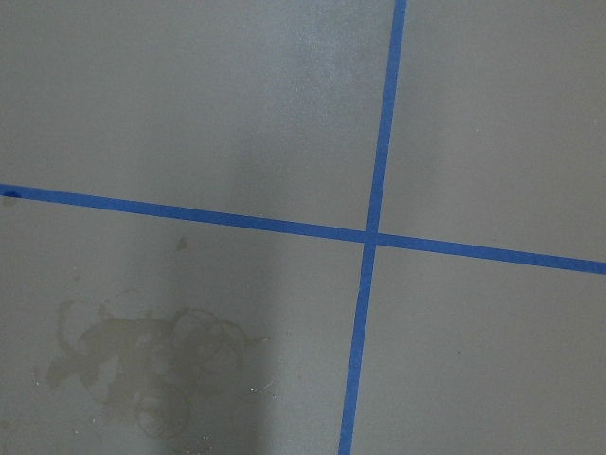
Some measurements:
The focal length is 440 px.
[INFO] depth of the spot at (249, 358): 14 in
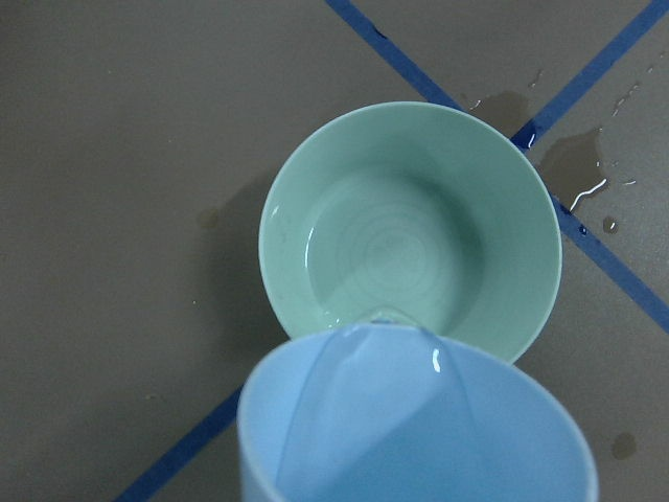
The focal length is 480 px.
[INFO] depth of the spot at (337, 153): 8 in
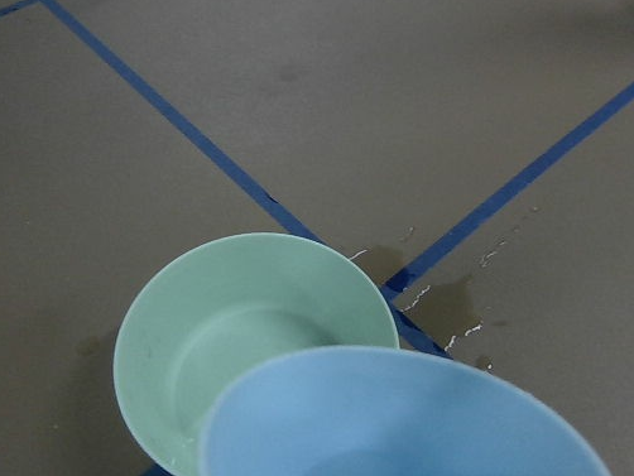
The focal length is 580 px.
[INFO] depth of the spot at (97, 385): 11 in
